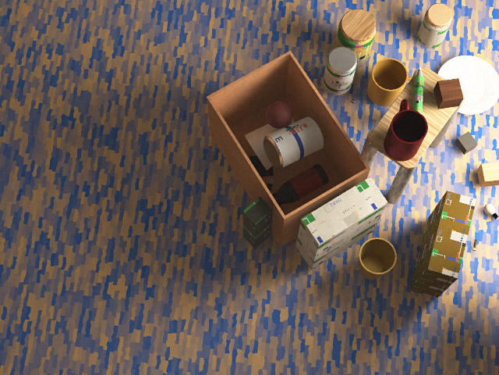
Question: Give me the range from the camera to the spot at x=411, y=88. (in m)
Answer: approx. 1.80 m

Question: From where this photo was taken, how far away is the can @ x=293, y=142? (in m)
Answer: approx. 1.84 m

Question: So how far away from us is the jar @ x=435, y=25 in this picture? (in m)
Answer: approx. 1.99 m

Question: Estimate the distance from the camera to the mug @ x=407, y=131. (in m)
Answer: approx. 1.76 m

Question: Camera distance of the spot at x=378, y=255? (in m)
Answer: approx. 1.93 m

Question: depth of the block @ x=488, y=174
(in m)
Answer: approx. 1.96 m

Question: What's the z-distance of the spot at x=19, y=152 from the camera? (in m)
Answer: approx. 2.02 m

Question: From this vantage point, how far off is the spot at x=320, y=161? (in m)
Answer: approx. 2.01 m

